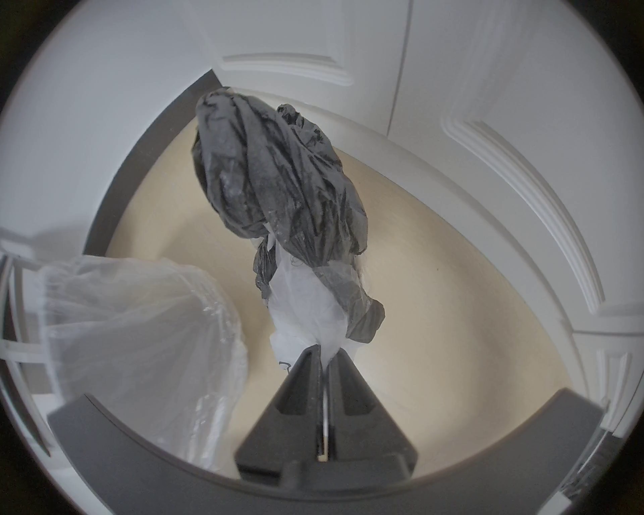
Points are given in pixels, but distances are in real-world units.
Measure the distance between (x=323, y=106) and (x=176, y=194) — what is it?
37.3 cm

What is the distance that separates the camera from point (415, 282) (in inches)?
8.80

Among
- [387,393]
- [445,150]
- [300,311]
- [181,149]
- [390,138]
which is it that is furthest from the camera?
[181,149]

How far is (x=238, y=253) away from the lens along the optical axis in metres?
0.267

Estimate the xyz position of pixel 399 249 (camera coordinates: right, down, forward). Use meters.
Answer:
(0.112, -0.013, 0.234)

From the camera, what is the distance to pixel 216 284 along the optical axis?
0.265m

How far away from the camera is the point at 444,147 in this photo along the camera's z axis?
12.5 cm

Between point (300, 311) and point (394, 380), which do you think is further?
point (394, 380)

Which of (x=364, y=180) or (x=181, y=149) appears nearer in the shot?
(x=364, y=180)

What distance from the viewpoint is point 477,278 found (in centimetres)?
21.0

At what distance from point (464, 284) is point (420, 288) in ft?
0.247

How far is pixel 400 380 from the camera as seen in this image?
20.1 cm

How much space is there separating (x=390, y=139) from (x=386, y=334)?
0.244 m

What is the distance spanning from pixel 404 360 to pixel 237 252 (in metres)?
0.301

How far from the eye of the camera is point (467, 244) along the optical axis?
220 mm

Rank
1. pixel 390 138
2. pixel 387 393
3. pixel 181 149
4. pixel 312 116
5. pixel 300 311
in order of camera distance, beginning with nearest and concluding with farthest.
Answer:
1. pixel 300 311
2. pixel 390 138
3. pixel 387 393
4. pixel 312 116
5. pixel 181 149

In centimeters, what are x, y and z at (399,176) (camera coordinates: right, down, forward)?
(11.4, -12.0, 22.8)

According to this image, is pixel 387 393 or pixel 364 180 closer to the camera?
pixel 387 393

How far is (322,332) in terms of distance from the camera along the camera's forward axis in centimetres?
8.2

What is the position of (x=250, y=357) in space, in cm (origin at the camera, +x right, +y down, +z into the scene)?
(-11.1, 15.4, 23.7)

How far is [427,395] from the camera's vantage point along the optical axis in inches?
7.46

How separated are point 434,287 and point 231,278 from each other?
1.019ft

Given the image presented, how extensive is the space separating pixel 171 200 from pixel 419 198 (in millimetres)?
515
